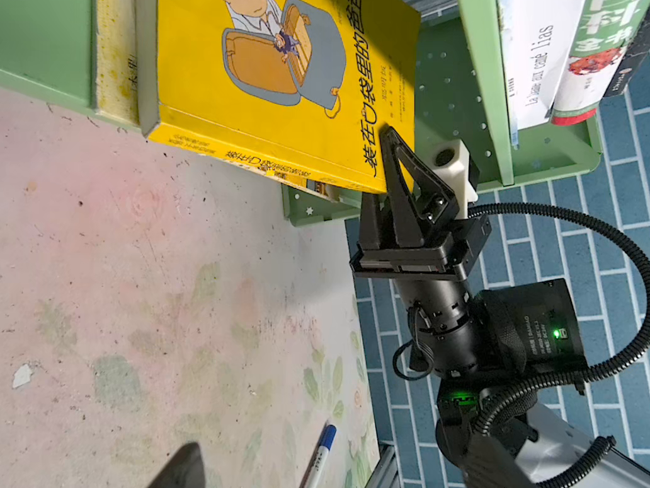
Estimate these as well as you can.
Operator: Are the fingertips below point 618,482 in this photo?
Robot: No.
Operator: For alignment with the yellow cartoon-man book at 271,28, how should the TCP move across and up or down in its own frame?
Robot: Left 33 millimetres; up 68 millimetres.
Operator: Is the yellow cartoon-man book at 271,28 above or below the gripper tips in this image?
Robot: Above.
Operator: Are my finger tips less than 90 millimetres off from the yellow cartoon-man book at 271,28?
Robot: No.
